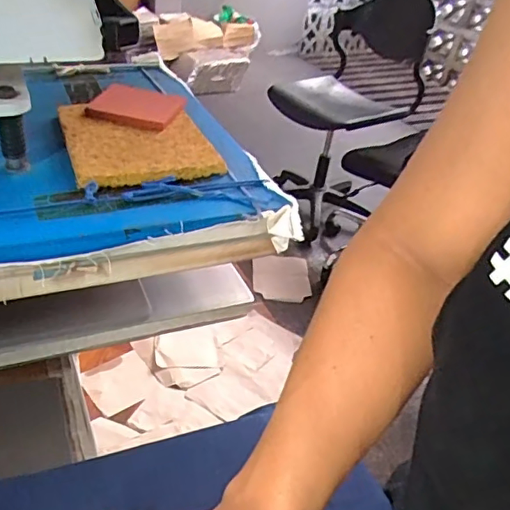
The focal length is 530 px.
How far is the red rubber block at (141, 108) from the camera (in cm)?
57.1
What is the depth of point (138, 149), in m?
0.52
